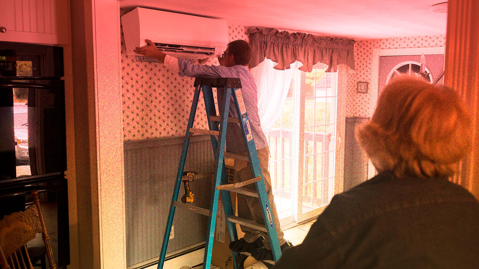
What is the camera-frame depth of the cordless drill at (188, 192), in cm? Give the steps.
Edge pixels: (188, 171), (188, 203)
Physical size parallel to the image plane ~ 25.2 cm
Size in pixels = 203 - 171 = 32 px
Focal length ~ 370 px
Distance = focal length * physical size / size in pixels = 370 * 25.2 / 32 = 291.4 cm
